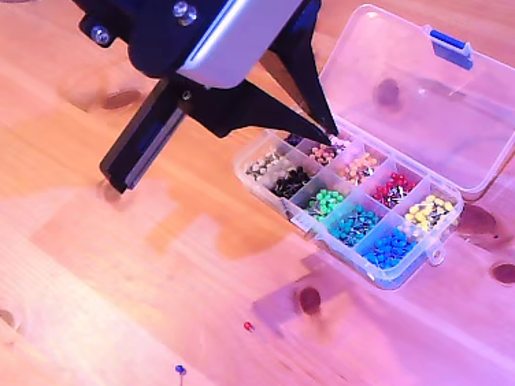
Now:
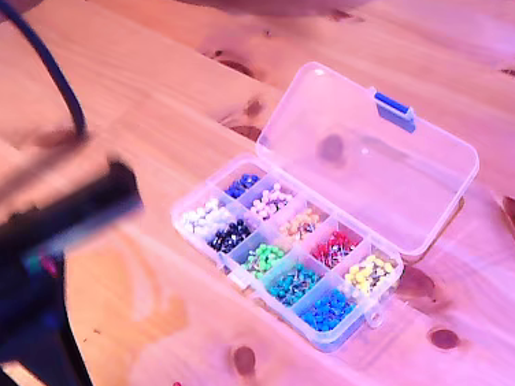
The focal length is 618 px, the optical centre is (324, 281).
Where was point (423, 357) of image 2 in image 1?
[486, 292]
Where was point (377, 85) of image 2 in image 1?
[432, 24]
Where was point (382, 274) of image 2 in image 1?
[442, 212]
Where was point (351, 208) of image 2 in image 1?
[408, 150]
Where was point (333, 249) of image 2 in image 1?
[392, 191]
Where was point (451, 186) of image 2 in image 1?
[510, 122]
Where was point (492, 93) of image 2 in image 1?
out of view
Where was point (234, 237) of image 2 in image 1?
[295, 183]
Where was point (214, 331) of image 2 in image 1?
[280, 274]
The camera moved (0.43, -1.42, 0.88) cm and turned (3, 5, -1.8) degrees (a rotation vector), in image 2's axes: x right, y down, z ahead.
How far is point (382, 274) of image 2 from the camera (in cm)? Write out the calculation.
In image 1: (442, 212)
Lens distortion: small
With the camera's turn undone = (442, 212) rotated by (-3, -5, 1.8) degrees = (388, 248)
Shift in y = 248 - 274 = -26 px
Pixels from centre = 248 - 281 = -33 px
Depth = (focal length * move down - pixels from centre * move ahead) / shift = (618 * (-1.42) - (-33) * 0.88) / (-26) = (-877.56 - (-29.04)) / (-26) = -848.52 / (-26) = 32.6 cm
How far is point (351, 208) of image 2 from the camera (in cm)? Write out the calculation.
In image 1: (408, 150)
Lens distortion: small
With the camera's turn undone = (408, 150) rotated by (-3, -5, 1.8) degrees = (357, 186)
Shift in y = 186 - 208 = -22 px
Pixels from centre = 186 - 281 = -95 px
Depth = (focal length * move down - pixels from centre * move ahead) / shift = (618 * (-1.42) - (-95) * 0.88) / (-22) = (-877.56 - (-83.6)) / (-22) = -793.96 / (-22) = 36.1 cm
